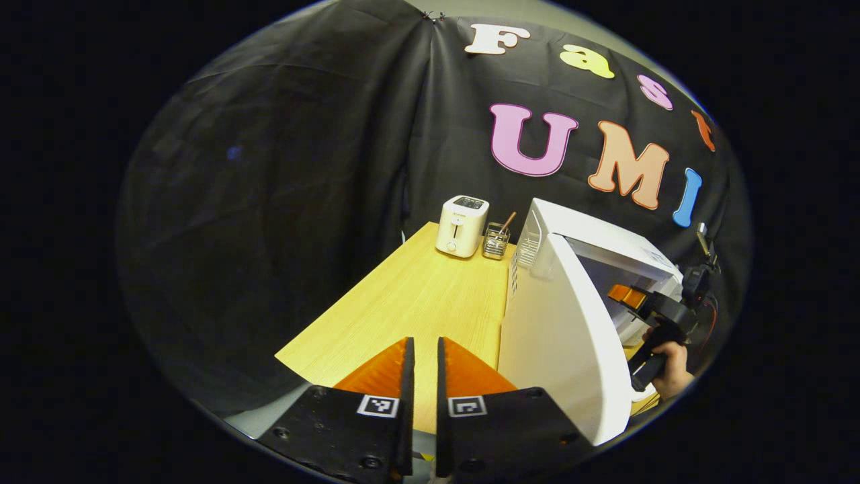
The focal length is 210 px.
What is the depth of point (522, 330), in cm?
28.0
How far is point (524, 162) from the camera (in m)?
0.680
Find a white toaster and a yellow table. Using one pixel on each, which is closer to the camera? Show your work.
White toaster: pixel (461, 225), depth ≈ 60.0 cm
Yellow table: pixel (417, 303), depth ≈ 44.5 cm
Compare the depths: 44.5 < 60.0
Closer: yellow table
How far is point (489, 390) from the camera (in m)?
0.071
